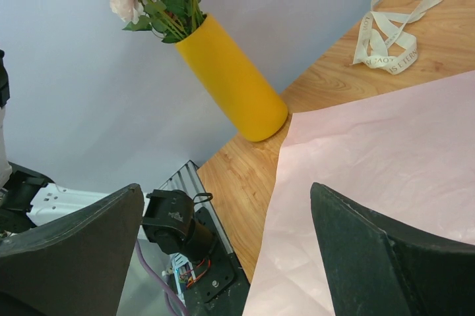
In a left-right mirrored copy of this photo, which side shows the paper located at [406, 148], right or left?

left

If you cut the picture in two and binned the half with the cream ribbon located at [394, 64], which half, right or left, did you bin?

right

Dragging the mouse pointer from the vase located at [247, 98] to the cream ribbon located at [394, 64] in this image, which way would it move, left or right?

right

